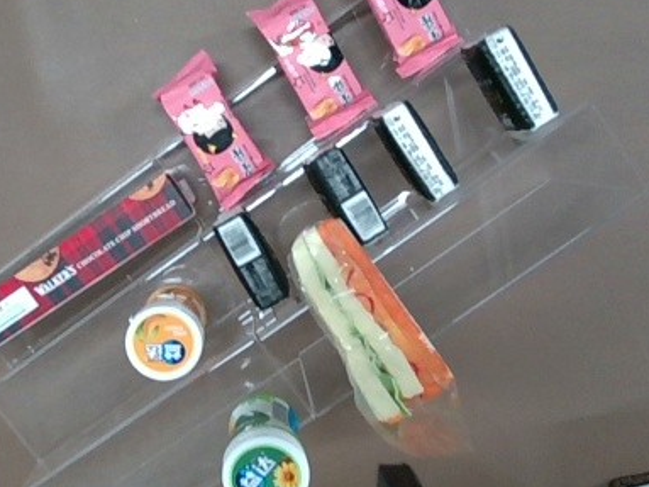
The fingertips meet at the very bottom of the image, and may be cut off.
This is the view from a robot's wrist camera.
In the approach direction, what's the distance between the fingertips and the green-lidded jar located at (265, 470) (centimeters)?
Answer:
About 24.1 centimeters.
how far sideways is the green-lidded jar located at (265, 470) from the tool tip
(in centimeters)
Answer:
Probably 2.9 centimeters right.
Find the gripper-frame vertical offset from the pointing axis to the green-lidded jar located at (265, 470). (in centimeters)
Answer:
Move the gripper 11.9 centimeters down.
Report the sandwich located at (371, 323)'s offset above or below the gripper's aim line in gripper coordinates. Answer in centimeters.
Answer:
Move 2.8 centimeters down.
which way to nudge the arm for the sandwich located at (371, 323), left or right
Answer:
For the sandwich located at (371, 323), it's right.
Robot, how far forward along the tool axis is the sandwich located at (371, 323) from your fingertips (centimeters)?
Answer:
It's 25.7 centimeters.
